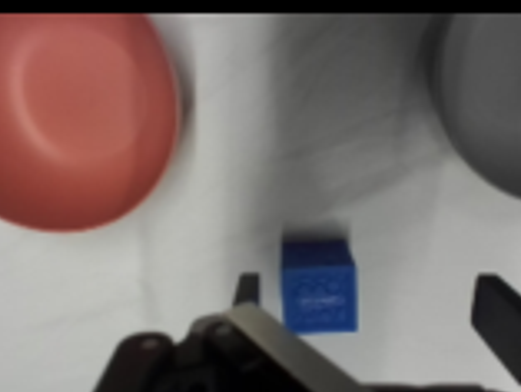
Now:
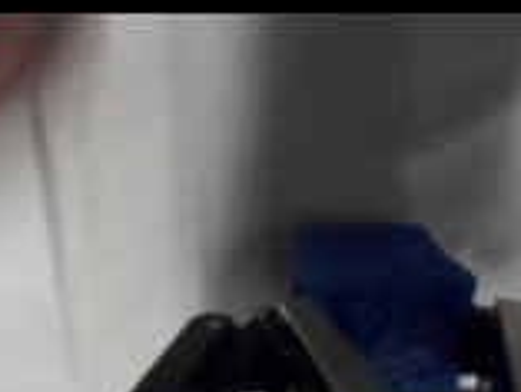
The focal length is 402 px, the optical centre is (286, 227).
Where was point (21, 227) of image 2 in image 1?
[141, 240]
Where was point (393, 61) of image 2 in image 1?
[334, 166]
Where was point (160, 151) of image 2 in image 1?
[217, 204]
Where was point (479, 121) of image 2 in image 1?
[377, 195]
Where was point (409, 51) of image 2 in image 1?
[342, 162]
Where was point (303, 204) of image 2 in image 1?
[289, 233]
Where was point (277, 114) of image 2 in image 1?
[276, 189]
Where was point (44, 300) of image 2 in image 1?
[148, 279]
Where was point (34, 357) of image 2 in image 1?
[139, 310]
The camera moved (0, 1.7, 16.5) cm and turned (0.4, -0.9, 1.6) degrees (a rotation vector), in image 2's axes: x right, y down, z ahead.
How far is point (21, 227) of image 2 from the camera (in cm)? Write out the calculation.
Match in image 1: (141, 240)
Lens distortion: small
With the camera's turn undone = (141, 240) rotated by (-0.4, 0.9, -1.6) degrees = (149, 247)
Parallax in x = 149 - 21 = 128 px
Pixels from centre = 149 - 286 = -137 px
Depth = (focal length × move right - pixels from centre × move ahead) / parallax = (402 × 0 - (-137) × 16.5) / 128 = (0 - (-2260.5)) / 128 = 2260.5 / 128 = 17.7 cm
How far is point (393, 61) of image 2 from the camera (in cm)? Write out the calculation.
Match in image 1: (334, 166)
Lens distortion: small
With the camera's turn undone = (334, 166) rotated by (-0.4, 0.9, -1.6) degrees = (339, 167)
Parallax in y = 167 - 61 = 106 px
Pixels from centre = 167 - 227 = -60 px
Depth = (focal length × move down - pixels from centre × move ahead) / parallax = (402 × 1.7 - (-60) × 16.5) / 106 = (683.4 - (-990)) / 106 = 1673.4 / 106 = 15.8 cm
